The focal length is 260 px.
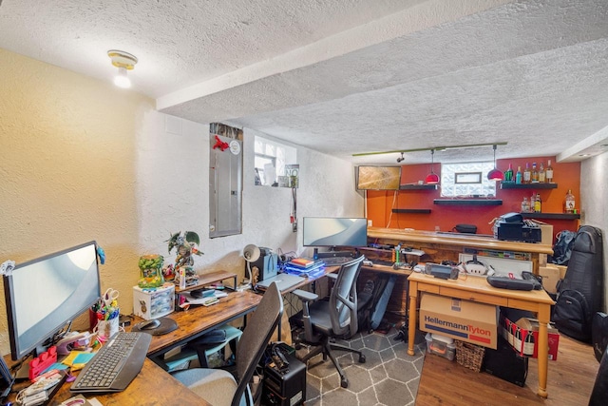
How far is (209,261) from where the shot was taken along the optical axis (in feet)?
7.27

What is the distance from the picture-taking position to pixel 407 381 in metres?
2.19

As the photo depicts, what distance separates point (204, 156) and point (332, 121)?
46.9 inches

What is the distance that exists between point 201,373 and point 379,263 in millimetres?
2349

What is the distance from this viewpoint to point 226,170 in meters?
2.38

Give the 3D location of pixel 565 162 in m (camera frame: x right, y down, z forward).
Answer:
(4.20, -0.66, 4.20)

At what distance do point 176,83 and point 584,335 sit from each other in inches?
182

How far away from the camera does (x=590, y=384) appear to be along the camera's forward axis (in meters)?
2.18

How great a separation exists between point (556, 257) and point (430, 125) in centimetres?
332

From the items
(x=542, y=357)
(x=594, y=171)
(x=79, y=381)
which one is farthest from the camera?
(x=594, y=171)

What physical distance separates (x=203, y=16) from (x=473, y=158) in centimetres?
477

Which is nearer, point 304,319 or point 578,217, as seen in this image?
point 304,319

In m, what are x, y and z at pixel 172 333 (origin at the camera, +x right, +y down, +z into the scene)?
(-0.72, 0.71, 1.44)

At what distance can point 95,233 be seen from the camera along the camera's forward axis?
156 cm

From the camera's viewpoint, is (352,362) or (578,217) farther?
(578,217)

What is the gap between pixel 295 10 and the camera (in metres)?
0.97

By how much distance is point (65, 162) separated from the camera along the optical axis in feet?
4.70

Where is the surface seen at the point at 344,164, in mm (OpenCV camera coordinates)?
(722, -696, 4684)

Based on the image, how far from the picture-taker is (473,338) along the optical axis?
89.6 inches

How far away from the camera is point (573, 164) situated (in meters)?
4.23

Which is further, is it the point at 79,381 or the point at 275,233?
the point at 275,233

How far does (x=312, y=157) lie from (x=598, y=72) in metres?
2.72

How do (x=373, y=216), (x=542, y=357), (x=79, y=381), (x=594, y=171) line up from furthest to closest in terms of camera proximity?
(x=373, y=216), (x=594, y=171), (x=542, y=357), (x=79, y=381)
